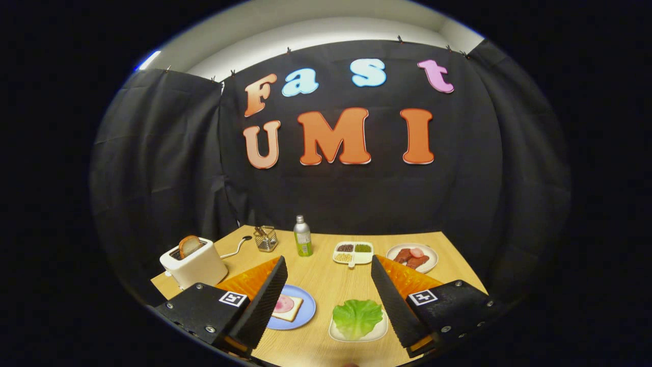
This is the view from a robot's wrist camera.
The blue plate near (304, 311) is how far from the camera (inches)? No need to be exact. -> 13in
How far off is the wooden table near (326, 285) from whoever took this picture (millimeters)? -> 448mm
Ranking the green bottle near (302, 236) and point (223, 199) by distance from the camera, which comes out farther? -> point (223, 199)
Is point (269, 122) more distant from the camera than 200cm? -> no
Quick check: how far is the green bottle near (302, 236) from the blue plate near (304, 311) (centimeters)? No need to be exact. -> 34cm
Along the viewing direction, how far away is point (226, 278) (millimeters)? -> 435mm
